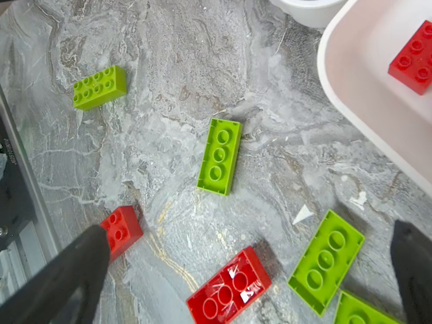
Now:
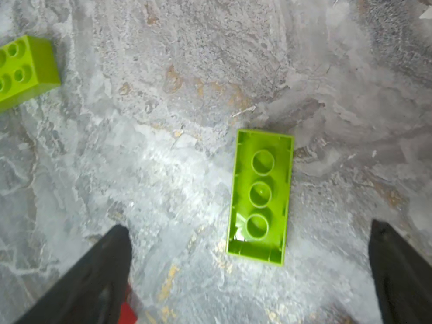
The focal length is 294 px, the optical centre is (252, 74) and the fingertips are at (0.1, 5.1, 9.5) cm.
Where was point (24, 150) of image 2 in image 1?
[100, 130]
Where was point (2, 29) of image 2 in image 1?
[102, 63]
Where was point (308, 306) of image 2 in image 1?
[240, 230]
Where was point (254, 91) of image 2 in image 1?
[226, 101]
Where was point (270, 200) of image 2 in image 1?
[224, 159]
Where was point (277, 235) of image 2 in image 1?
[226, 180]
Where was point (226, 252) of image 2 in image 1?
[199, 194]
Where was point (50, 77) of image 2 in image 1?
[122, 88]
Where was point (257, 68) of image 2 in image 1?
[229, 88]
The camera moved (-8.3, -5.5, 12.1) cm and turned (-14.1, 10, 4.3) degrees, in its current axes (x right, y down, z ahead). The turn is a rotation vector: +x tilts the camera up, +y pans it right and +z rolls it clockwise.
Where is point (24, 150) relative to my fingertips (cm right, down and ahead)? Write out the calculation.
Match in image 1: (100, 130)
Lens distortion: small
Corrected for the turn = (100, 130) rotated by (14.1, -10, -4.3) degrees = (35, 73)
Disparity in y = 73 - 150 = -77 px
Pixels from centre = 73 - 74 = -1 px
Depth = (focal length * move down - pixels from centre * move ahead) / disparity = (294 * (-5.5) - (-1) * 12.1) / (-77) = (-1617 - (-12.1)) / (-77) = -1604.9 / (-77) = 20.8 cm
Right of the camera ≈ -16.2 cm
Down from the camera ≈ 5.1 cm
From the fingertips = (right, down, depth) - fingertips = (-16.2, 5.1, 20.8) - (0.1, 5.1, 9.5) = (-16.3, 0.0, 11.3) cm
If I closed now, would that point be between the fingertips? no
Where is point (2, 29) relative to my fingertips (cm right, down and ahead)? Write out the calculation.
Match in image 1: (102, 63)
Lens distortion: small, but non-square pixels can throw off triangulation
Depth by eye ≈ 21.6 cm
Right of the camera ≈ -18.4 cm
Down from the camera ≈ -3.1 cm
From the fingertips = (right, down, depth) - fingertips = (-18.4, -3.1, 21.6) - (0.1, 5.1, 9.5) = (-18.5, -8.2, 12.1) cm
If I closed now, would that point be between the fingertips? no
